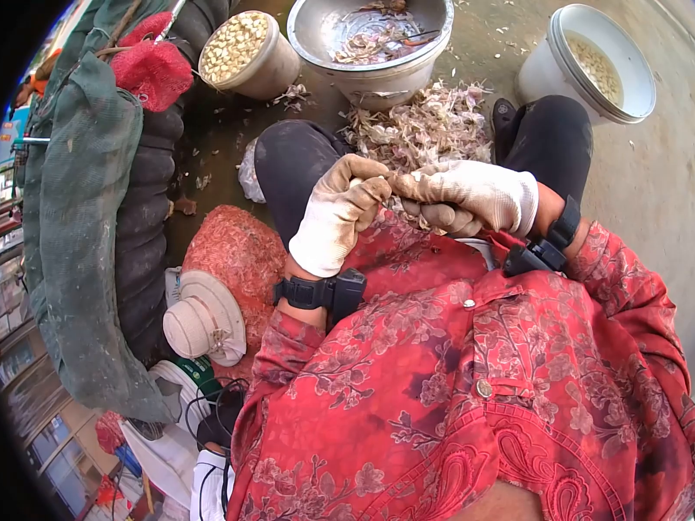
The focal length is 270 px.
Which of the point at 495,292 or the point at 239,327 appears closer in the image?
the point at 495,292

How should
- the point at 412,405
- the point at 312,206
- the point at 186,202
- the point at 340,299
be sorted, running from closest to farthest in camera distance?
the point at 412,405
the point at 312,206
the point at 340,299
the point at 186,202

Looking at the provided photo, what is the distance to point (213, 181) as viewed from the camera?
3.008ft

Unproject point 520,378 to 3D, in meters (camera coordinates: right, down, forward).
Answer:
(0.110, 0.078, 0.134)

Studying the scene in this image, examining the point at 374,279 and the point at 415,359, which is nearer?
the point at 415,359

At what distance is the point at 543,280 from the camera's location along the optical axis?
0.184 metres

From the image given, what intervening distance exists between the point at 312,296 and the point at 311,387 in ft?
0.377

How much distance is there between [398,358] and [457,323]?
2.20 inches

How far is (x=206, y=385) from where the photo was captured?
0.779 meters

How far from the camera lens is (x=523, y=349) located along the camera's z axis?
0.147 metres

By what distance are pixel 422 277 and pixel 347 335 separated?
0.115 meters

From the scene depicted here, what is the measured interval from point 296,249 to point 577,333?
288 mm

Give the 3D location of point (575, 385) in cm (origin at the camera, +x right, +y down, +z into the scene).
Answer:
(14.8, 8.5, 11.4)

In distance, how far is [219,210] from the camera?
2.632ft

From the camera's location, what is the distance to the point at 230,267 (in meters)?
0.694

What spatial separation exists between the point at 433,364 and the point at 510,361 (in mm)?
56

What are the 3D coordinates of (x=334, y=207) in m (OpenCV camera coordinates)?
(-0.013, -0.053, 0.267)

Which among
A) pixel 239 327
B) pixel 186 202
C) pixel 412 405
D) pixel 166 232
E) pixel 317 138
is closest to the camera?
pixel 412 405

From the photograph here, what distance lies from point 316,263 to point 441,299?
139 millimetres

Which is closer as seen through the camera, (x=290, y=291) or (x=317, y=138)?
(x=290, y=291)

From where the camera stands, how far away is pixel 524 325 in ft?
0.517

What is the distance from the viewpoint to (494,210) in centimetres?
21.7

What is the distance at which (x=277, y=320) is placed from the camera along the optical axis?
312 millimetres
